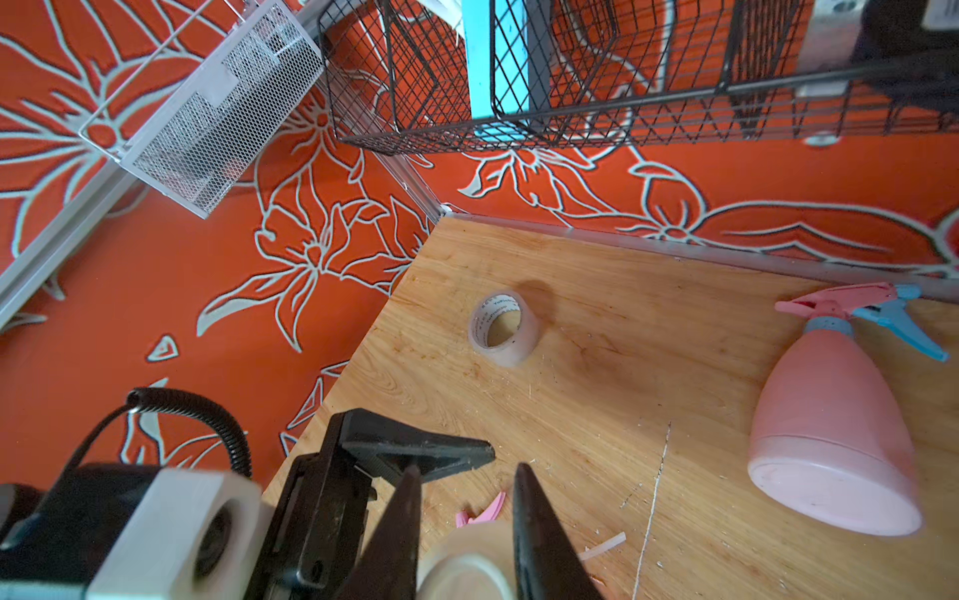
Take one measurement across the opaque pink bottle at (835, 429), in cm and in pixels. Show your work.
True size: about 19.2 cm
Edges: (834, 525), (838, 287)
Size in pixels = sqrt((838 - 834)^2 + (525 - 287)^2) = 238 px
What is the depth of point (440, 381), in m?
0.530
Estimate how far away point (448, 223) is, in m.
0.727
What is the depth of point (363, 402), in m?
0.597
